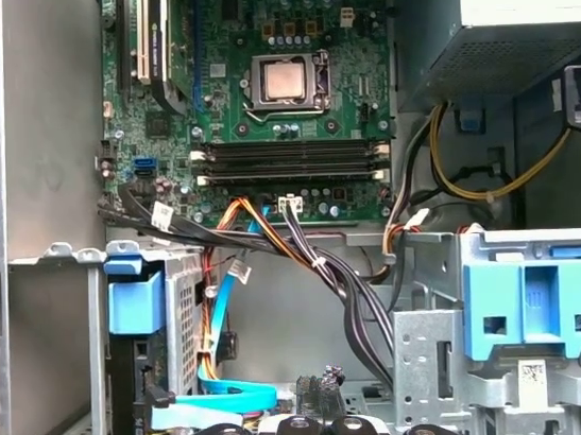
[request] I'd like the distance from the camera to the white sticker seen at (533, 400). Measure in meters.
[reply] 0.206 m
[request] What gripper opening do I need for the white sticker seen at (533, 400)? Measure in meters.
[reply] 0.014 m
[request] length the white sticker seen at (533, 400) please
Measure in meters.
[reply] 0.026 m
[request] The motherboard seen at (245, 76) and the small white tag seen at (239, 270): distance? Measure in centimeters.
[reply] 16.4 cm
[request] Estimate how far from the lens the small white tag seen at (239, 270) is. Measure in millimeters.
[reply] 317 mm
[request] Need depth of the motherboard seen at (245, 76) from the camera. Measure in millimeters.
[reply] 354 mm
